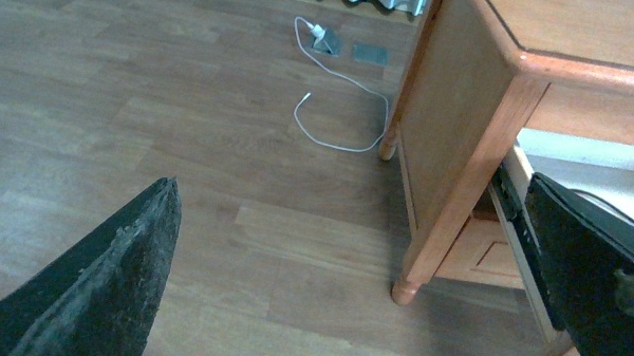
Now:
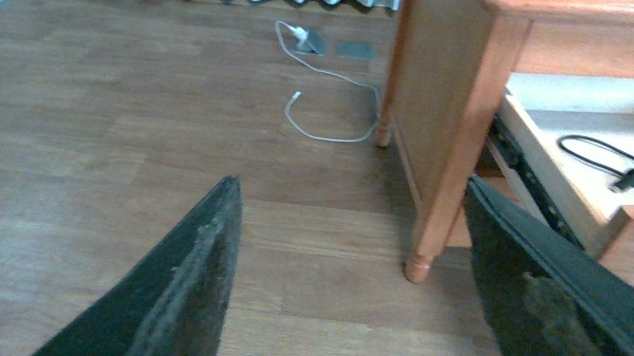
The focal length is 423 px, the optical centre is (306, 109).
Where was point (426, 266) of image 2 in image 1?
[413, 291]
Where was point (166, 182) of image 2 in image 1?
[169, 172]
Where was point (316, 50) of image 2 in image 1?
[331, 50]
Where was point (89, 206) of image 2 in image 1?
[92, 188]
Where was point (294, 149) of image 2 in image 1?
[298, 152]
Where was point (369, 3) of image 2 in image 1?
[390, 5]
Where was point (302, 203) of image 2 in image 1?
[300, 209]
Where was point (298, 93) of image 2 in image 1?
[308, 94]
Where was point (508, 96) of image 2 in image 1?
[517, 148]
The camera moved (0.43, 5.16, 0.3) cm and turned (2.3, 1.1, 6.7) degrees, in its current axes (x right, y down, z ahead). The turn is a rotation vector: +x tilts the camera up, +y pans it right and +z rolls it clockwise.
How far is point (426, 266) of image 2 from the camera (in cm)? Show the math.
In image 1: (413, 291)
Lens distortion: small
Without the rotation = (413, 291) rotated by (-2.3, -1.1, -6.7) degrees = (428, 297)
Parallax in y = 297 - 266 = 31 px
Pixels from centre = 297 - 109 = 188 px
Depth = (focal length * move down - pixels from centre * move ahead) / parallax = (423 * 5.16 - 188 * 0.3) / 31 = (2182.68 - 56.4) / 31 = 2126.28 / 31 = 68.6 cm
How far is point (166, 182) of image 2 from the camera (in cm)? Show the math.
In image 1: (169, 172)
Lens distortion: small
Without the rotation = (169, 172) rotated by (-2.3, -1.1, -6.7) degrees = (168, 206)
Parallax in y = 206 - 182 = 24 px
Pixels from centre = 206 - 109 = 97 px
Depth = (focal length * move down - pixels from centre * move ahead) / parallax = (423 * 5.16 - 97 * 0.3) / 24 = (2182.68 - 29.1) / 24 = 2153.58 / 24 = 89.7 cm
